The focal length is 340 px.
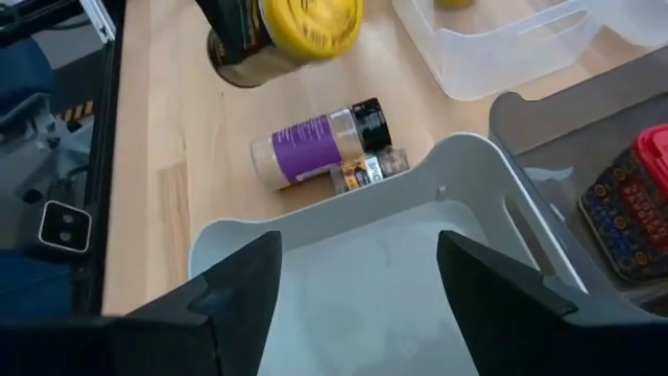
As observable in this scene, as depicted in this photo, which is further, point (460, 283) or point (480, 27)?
point (480, 27)

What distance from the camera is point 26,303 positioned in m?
0.496

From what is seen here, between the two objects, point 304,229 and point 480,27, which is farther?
point 480,27

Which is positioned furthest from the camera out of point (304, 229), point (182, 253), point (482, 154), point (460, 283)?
point (182, 253)

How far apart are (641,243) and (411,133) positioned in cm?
17.6

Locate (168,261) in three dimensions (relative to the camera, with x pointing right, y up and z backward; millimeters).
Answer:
(-154, -70, -320)

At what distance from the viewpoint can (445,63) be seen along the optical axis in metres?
0.270

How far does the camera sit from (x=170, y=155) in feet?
1.251

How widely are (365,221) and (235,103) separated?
0.219m

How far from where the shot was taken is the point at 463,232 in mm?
255

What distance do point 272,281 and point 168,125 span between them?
14.70 inches

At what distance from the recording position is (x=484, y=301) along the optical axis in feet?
0.286

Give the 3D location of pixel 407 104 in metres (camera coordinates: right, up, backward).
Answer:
(0.073, 0.079, -0.323)

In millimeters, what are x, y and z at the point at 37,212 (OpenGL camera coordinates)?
(-261, -22, -298)

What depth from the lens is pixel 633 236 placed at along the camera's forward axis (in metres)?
0.198

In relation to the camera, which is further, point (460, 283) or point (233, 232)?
point (233, 232)

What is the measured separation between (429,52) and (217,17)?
21.2 centimetres

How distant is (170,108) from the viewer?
41.8 centimetres

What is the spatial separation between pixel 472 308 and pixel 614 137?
0.249 m

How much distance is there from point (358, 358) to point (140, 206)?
0.272 m

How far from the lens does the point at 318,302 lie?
0.262 m

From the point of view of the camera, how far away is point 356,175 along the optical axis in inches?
10.22

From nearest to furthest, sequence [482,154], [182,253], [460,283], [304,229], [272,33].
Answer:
[460,283]
[272,33]
[482,154]
[304,229]
[182,253]
